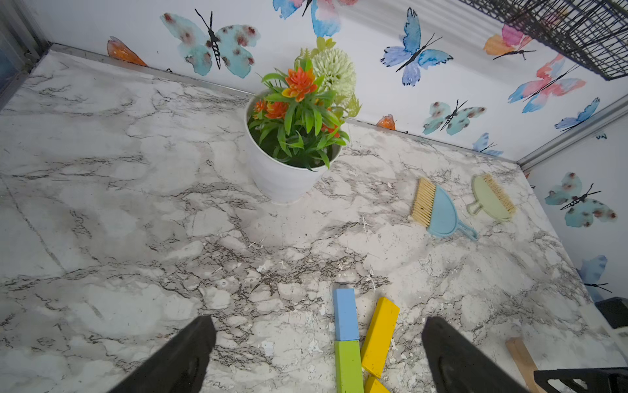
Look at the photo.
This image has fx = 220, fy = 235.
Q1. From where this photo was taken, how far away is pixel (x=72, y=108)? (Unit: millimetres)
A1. 311 millimeters

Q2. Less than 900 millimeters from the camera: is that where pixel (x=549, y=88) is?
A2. yes

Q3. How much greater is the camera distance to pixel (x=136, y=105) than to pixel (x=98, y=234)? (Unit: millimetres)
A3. 85 millimeters

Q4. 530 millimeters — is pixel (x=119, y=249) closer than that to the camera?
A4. yes

